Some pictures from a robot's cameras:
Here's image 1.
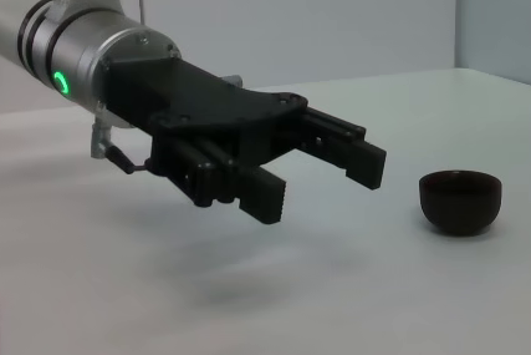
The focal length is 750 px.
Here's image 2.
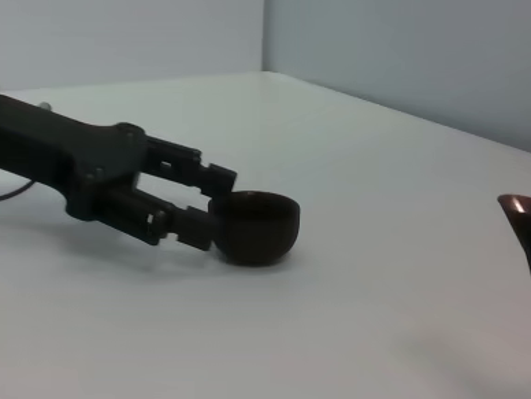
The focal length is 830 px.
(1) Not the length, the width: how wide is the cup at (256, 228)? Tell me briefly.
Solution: Maybe 4.6 centimeters.
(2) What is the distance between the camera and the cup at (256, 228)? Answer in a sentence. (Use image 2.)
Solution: The depth is 43.8 centimeters.
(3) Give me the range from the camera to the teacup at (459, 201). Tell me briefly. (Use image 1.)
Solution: Approximately 44.6 centimeters.
